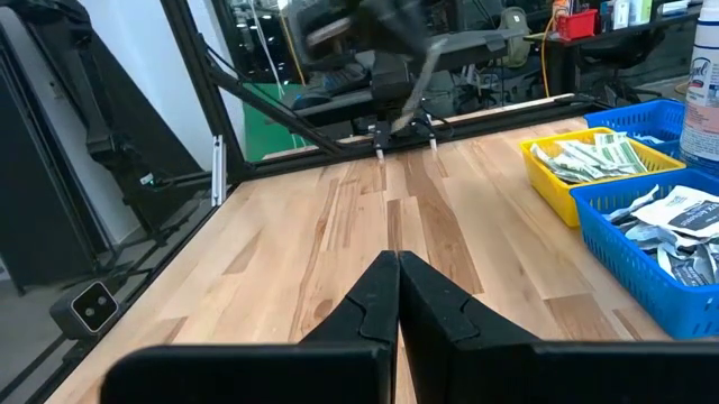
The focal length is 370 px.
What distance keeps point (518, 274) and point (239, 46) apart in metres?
3.909

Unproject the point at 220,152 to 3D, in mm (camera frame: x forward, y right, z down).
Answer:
(723, -292, -101)

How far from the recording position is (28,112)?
85.14 inches

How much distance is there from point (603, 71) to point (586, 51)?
370 mm

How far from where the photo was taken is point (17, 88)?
210.7 cm

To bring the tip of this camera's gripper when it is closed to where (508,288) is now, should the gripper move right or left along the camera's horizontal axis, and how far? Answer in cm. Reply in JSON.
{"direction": "right", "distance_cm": 11.7}

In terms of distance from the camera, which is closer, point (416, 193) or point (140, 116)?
point (416, 193)

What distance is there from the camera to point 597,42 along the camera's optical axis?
2171mm

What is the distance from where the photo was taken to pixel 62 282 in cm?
250.8

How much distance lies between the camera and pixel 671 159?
1.168 ft

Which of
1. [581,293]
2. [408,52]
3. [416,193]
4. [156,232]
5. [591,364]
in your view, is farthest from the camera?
[156,232]

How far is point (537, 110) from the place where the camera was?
2.457 feet

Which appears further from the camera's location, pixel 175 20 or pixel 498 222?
pixel 175 20

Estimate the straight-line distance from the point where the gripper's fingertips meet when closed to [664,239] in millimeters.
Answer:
264

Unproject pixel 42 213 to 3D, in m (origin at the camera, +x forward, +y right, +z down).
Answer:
(2.336, -2.118, 0.074)

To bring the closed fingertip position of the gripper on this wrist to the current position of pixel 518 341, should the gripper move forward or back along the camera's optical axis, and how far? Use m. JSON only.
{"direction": "back", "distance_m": 0.053}

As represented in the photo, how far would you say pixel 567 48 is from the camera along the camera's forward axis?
7.902 feet

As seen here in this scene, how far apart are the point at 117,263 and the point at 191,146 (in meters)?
1.234

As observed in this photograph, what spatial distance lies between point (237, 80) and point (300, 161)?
0.199 m

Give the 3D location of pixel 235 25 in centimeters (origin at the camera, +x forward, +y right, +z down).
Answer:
(352.9, -129.1, -173.8)

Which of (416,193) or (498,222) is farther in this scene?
(416,193)

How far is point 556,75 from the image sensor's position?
2.633 meters

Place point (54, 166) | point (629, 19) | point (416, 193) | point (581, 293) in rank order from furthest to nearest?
1. point (54, 166)
2. point (629, 19)
3. point (416, 193)
4. point (581, 293)

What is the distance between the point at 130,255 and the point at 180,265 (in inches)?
102.15

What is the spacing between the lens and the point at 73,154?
7.981ft

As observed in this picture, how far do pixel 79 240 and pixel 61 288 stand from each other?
40.0 cm

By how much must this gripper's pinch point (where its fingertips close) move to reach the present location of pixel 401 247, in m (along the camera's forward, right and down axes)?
(0.318, 0.030, 0.034)
